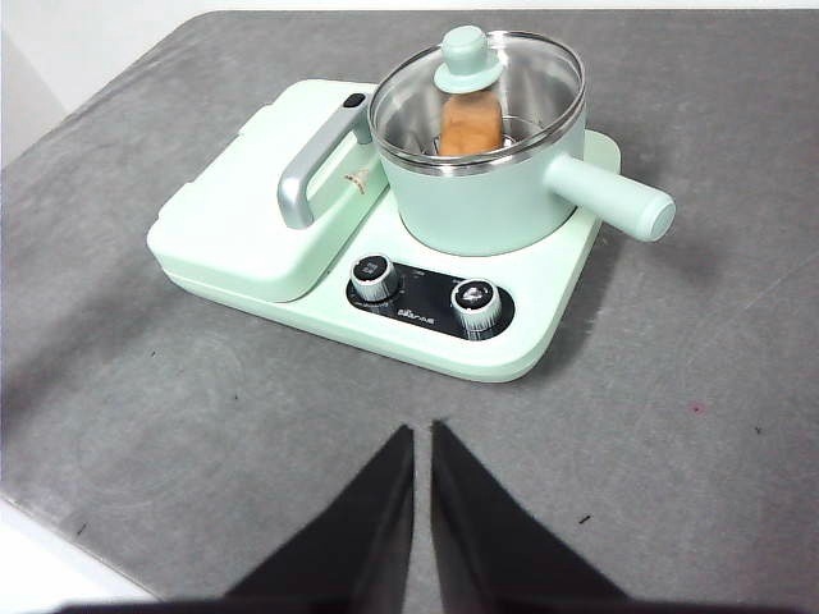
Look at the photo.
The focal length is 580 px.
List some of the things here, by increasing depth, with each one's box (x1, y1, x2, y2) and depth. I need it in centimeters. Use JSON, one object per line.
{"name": "mint green pot", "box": [369, 32, 676, 256], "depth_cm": 39.4}
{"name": "orange-brown food block", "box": [439, 90, 503, 156], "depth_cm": 41.2}
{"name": "glass pot lid", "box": [369, 31, 585, 174], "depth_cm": 43.4}
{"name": "mint green electric cooker", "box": [147, 27, 674, 381], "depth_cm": 46.7}

